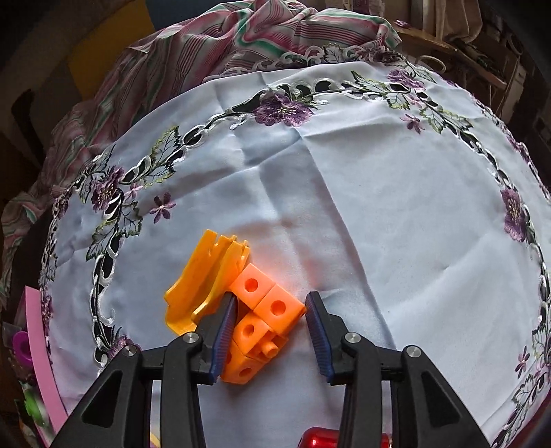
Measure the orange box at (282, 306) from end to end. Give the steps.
Physical size ≈ 1.9 cm
Edges: (267, 324), (292, 296)
Size in the image = √((292 - 267)² + (324 - 296)²) = 38 px
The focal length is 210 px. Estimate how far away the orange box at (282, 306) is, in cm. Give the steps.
Depth = focal length × physical size / size in the image = 210 × 1.9 / 38 = 10.5 cm
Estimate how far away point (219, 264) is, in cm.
12.8
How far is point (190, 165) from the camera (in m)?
0.180
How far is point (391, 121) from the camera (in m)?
0.164
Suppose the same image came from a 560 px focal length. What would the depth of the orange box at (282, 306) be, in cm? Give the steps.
Depth = focal length × physical size / size in the image = 560 × 1.9 / 38 = 28.0 cm
